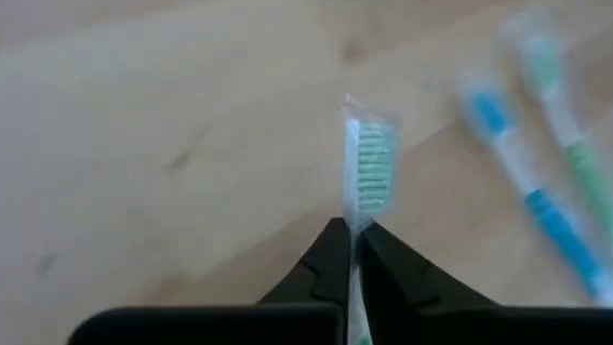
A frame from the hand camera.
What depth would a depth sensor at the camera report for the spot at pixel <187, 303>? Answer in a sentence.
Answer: The camera is 10.9 centimetres from the spot at pixel <187, 303>.
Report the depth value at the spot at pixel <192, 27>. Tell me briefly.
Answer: About 13.3 centimetres.
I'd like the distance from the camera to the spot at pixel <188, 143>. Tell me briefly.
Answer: Maybe 12.1 centimetres.
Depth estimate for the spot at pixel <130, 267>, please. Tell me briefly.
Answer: Approximately 10.6 centimetres.
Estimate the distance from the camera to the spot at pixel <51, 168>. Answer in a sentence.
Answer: It's roughly 10.6 centimetres from the lens.
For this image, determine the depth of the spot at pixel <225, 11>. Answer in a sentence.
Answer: That's 13.9 centimetres.
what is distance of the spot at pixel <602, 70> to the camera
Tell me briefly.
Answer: 23.3 centimetres.
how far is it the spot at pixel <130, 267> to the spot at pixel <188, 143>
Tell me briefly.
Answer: Estimated: 4.3 centimetres.
